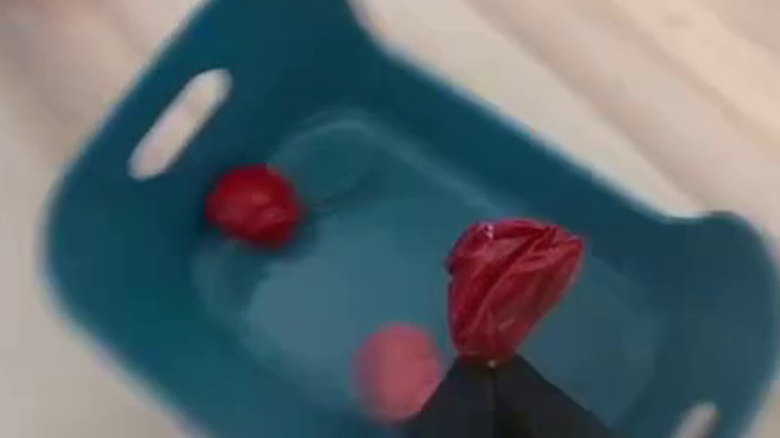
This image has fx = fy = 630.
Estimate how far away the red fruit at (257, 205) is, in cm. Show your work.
True size ≈ 2.6 cm
Edge pixels: (215, 184), (295, 224)
Apparent size = √((295 − 215)² + (224 − 184)²) = 89 px
Depth = focal length × true size ÷ apparent size = 630 × 2.6 ÷ 89 = 18.4 cm
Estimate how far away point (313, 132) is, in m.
0.204
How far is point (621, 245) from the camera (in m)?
0.172
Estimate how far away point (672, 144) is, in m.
0.199
